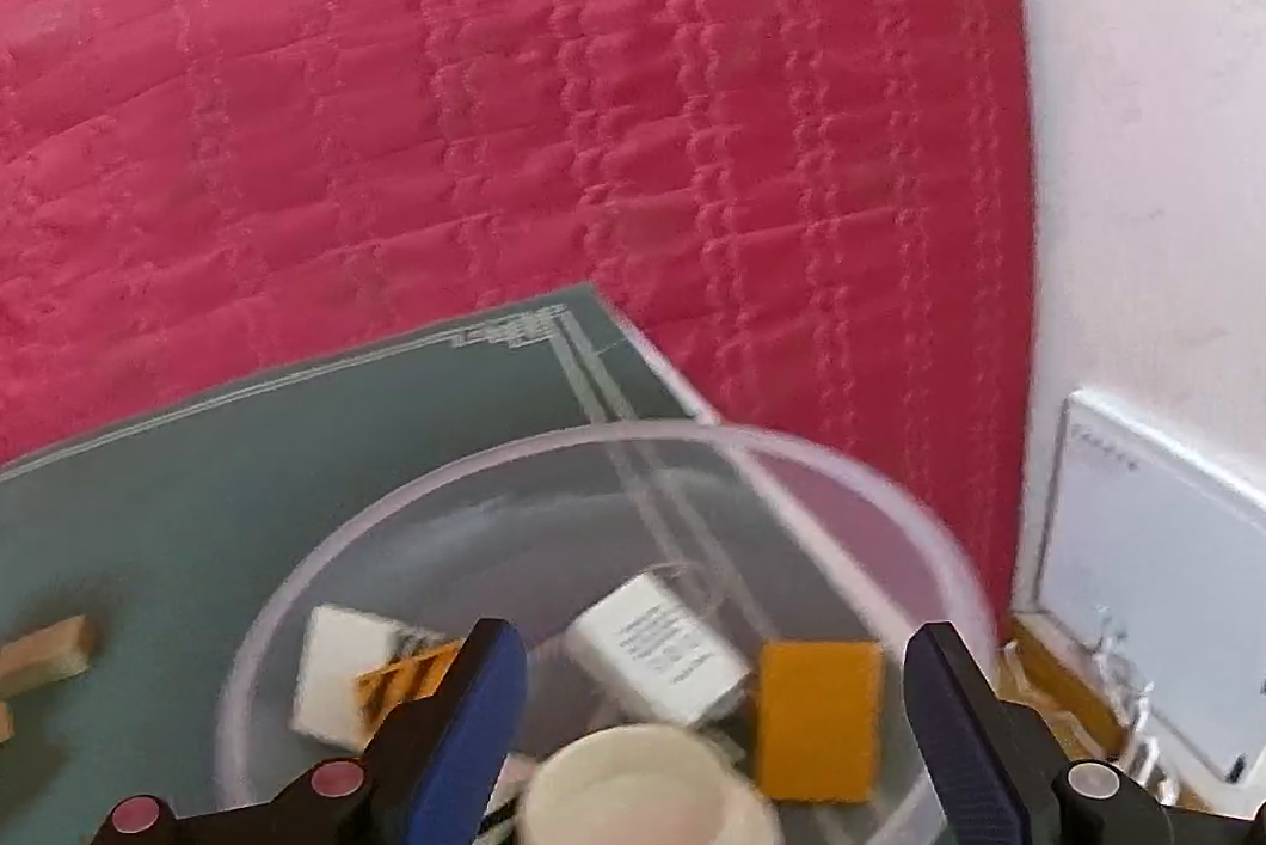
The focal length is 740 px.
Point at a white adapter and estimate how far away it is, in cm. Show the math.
Pixel: (656, 641)
Endpoints: (599, 600), (719, 720)
Apparent size = sqrt((719 - 599)^2 + (720 - 600)^2) = 170 px
Actual size ≈ 4.6 cm
Distance from the camera = focal length * actual size / apparent size = 740 * 4.6 / 170 = 20.0 cm
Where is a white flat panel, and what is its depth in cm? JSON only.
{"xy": [1186, 573], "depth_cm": 66.8}
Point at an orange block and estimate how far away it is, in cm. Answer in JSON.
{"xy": [818, 715], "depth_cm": 18.2}
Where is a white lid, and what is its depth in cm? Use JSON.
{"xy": [643, 838], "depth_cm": 15.0}
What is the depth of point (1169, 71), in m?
0.532
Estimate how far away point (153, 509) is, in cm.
35.1
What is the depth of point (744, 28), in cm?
56.3
